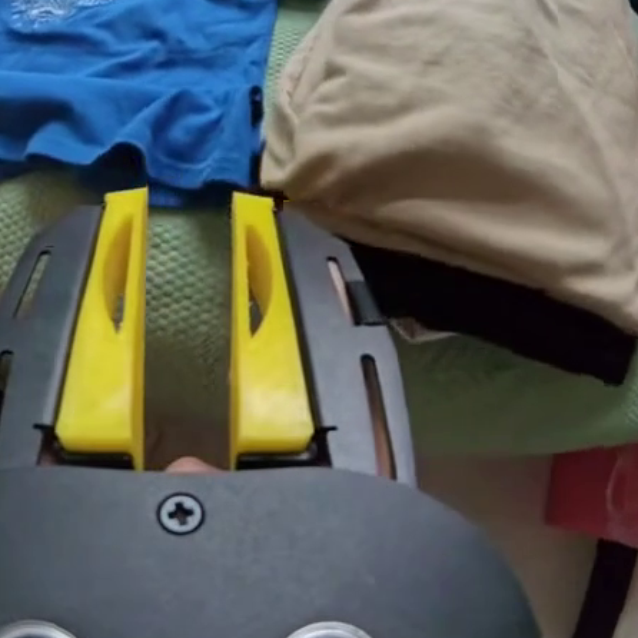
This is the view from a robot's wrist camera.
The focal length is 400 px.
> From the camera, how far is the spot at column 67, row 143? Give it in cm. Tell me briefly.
The camera is separated from the spot at column 67, row 143 by 22.8cm.
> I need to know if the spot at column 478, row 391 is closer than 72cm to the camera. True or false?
true
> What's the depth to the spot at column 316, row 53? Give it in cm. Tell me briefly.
The z-distance from the camera to the spot at column 316, row 53 is 22.6cm.
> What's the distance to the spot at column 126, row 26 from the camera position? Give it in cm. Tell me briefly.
Seen from the camera, the spot at column 126, row 26 lies at a depth of 27.9cm.
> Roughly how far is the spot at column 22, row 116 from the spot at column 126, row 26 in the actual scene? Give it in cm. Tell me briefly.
From the spot at column 22, row 116 to the spot at column 126, row 26 it is 15.3cm.
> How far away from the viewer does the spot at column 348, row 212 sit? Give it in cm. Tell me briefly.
From the viewpoint of this photo, the spot at column 348, row 212 is 19.3cm away.
